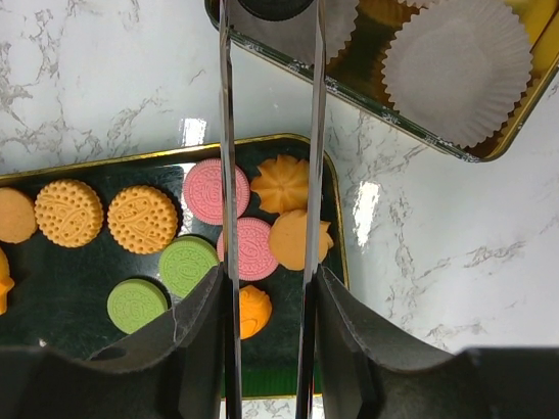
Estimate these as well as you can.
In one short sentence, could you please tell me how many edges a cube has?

A cube has twelve edges.

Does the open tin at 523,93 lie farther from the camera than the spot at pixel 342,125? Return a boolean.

false

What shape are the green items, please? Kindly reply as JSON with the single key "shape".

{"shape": "round"}

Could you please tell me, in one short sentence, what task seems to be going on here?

The gripper seems to be moving small cake-like items between the two containers.

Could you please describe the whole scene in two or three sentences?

A gripper with two long, thin metal fingers is held over a white, grey-veined marble-like surface. Below it is a dark tray with a gold-coloured rim, holding pink, green, tan and orange items that look like small cakes or biscuits. At the top right is part of another dark container with a gold-coloured rim, with pale pleated paper cups inside.

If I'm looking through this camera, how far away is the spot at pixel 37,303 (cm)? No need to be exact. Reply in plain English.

Close to 31 cm.

